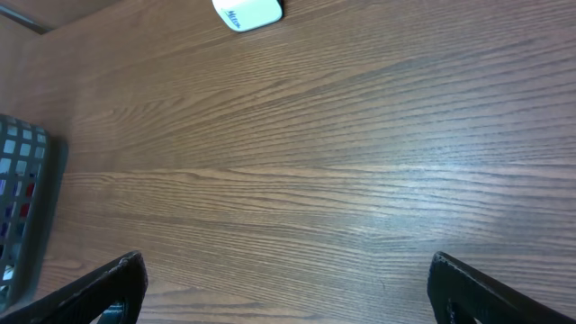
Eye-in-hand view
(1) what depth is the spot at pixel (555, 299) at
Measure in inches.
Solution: 9.2 in
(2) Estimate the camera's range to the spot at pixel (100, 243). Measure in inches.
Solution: 19.6 in
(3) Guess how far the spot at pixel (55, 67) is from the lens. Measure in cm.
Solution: 70.4 cm
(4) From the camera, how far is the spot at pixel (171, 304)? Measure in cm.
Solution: 40.4 cm
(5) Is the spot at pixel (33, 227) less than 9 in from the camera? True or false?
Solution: false
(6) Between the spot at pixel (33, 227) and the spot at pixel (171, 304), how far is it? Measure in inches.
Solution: 13.8 in
